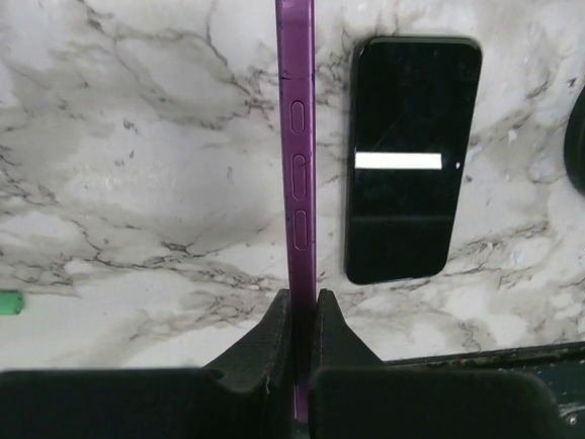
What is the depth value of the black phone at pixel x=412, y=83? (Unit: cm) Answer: approximately 20.8 centimeters
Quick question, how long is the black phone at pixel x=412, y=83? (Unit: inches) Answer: approximately 5.6 inches
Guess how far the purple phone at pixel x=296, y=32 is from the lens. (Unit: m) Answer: approximately 0.081 meters
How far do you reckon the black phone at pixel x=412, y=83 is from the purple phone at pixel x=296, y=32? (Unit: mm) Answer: approximately 144 millimeters
